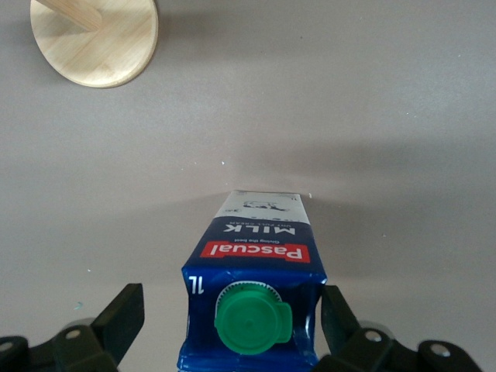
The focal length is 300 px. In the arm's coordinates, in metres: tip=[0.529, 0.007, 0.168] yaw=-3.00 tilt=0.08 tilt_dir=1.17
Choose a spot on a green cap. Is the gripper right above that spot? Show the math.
Green cap: pixel (253, 321)
Where the gripper would land: (231, 302)
Gap right in the image ≈ 0.013 m
Gap up in the image ≈ 0.005 m (measured in the arm's xy plane; from this camera angle, the point appears below the landing spot)
Image right, in the arm's axes = (cos(yaw), sin(yaw)) = (cos(-3.00), sin(-3.00)) = (-0.990, -0.141)
Image up, in the arm's axes = (-sin(yaw), cos(yaw)) = (0.141, -0.990)
Move = gap right × image right + gap up × image up = 0.013 × (-0.990, -0.141) + 0.005 × (0.141, -0.990) = (-0.012, -0.007) m
Goal = tip + move = (0.529, 0.007) + (-0.012, -0.007) = (0.517, 0.000) m
Length of the move = √((-0.012)² + (-0.007)²) = 0.014 m
Lined up (within 0.02 m)? 0.014 < 0.02, so yes
